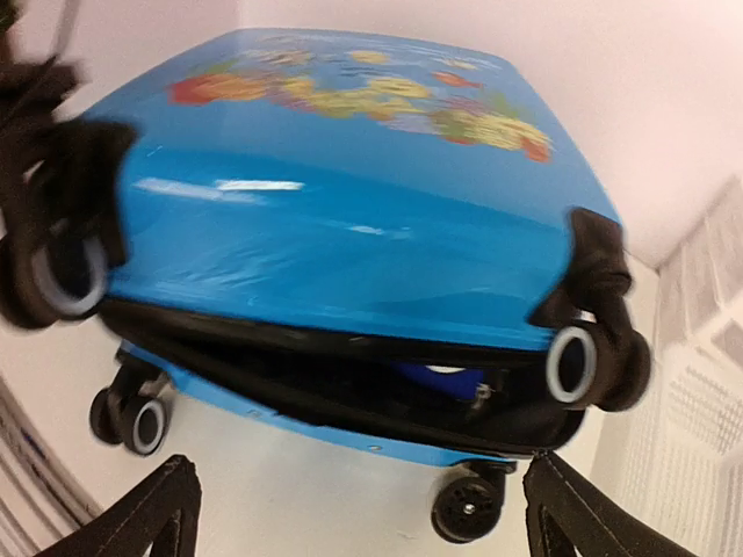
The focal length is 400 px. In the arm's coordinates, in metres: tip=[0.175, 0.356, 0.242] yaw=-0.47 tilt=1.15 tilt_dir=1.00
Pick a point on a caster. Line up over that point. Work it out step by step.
Caster: pixel (466, 513)
Going straight down, the gripper lands at: (298, 528)
Gap right in the picture ≈ 0.132 m
Gap up in the picture ≈ 0.007 m
Picture right, in the arm's axes = (cos(yaw), sin(yaw)) = (cos(-0.47), sin(-0.47)) = (0.892, -0.453)
Picture up, in the arm's axes = (-sin(yaw), cos(yaw)) = (0.453, 0.892)
Move = gap right * picture right + gap up * picture up = 0.132 * (0.892, -0.453) + 0.007 * (0.453, 0.892) = (0.121, -0.054) m
Goal = tip + move = (0.175, 0.356) + (0.121, -0.054) = (0.296, 0.302) m
Length of the move = sqrt(0.121^2 + (-0.054)^2) = 0.133 m
Already lined up (within 0.02 m)? 0.133 >= 0.02, so no
